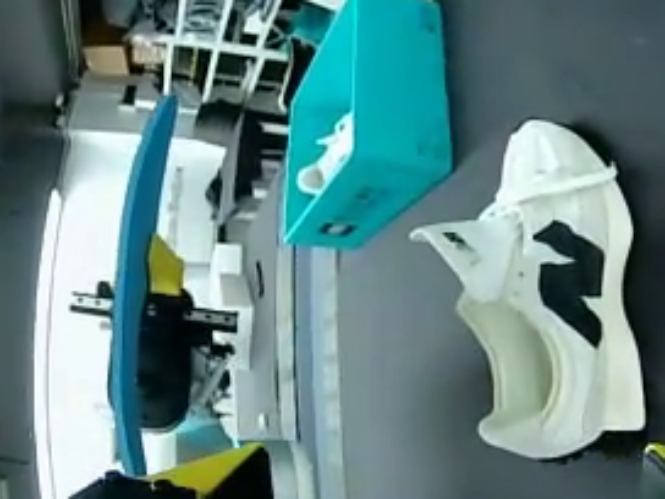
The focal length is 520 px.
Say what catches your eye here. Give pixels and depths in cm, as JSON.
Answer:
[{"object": "shoe", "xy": [556, 316], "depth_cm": 33.1}]

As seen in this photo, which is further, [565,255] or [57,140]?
[57,140]

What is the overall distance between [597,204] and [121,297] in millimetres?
337

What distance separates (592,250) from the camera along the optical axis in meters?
0.353

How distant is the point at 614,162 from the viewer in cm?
37.5

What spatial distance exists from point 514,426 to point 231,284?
214.5 cm

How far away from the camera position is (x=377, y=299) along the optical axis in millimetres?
851

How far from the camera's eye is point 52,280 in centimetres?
466.2

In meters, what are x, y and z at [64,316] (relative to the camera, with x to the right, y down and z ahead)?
(-2.721, 0.620, 4.622)

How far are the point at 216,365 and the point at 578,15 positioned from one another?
0.465 meters

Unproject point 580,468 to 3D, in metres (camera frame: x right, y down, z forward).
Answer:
(0.209, 0.194, 0.382)

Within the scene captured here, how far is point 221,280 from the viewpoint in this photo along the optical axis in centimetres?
242.9

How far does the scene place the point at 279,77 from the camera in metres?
4.851

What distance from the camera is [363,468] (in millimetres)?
873

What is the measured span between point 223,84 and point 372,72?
15.647ft

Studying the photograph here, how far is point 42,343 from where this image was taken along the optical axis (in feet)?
14.605

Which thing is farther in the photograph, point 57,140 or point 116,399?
point 57,140

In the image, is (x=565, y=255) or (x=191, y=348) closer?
(x=565, y=255)
